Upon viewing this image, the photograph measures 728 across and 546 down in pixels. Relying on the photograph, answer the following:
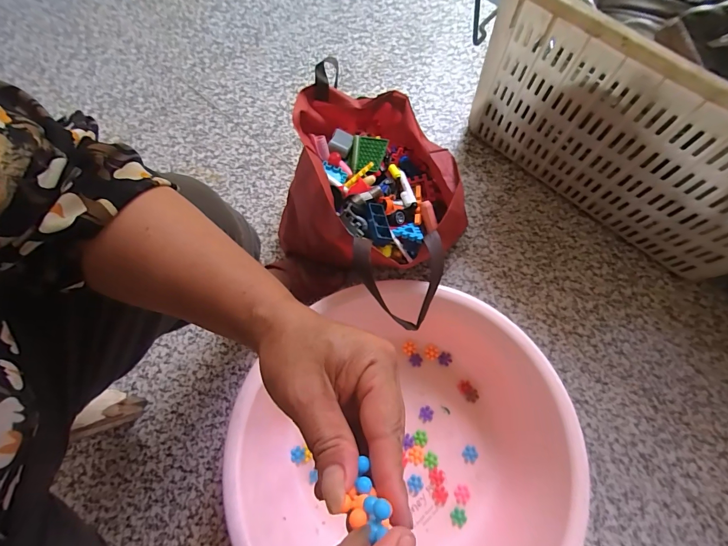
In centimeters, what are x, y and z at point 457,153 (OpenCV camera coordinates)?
(22.9, -29.2, 88.1)

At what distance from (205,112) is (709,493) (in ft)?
4.359

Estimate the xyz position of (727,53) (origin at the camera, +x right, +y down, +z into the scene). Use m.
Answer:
(0.587, -0.354, 0.583)

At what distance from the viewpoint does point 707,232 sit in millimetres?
637

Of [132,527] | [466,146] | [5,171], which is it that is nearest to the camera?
[5,171]

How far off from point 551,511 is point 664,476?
0.306 m

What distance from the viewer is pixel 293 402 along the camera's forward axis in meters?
0.182

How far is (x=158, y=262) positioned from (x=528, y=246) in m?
0.749

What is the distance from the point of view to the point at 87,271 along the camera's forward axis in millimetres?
245

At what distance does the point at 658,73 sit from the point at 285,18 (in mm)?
972

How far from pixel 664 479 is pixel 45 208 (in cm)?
94.1

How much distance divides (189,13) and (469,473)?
140.8cm

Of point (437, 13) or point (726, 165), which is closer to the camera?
point (726, 165)

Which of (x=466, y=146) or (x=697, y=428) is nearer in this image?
(x=697, y=428)

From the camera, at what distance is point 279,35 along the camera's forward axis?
3.411ft

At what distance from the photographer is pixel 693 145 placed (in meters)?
0.541

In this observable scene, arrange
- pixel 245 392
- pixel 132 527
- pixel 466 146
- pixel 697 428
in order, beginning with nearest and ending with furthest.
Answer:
pixel 245 392 < pixel 132 527 < pixel 697 428 < pixel 466 146

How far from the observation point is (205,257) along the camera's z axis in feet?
0.778

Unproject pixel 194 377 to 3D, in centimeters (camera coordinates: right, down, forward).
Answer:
(-32.5, 20.0, 69.3)

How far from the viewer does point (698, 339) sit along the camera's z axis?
0.730m

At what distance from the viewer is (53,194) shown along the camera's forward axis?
226 millimetres

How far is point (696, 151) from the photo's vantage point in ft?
1.781

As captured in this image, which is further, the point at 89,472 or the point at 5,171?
the point at 89,472
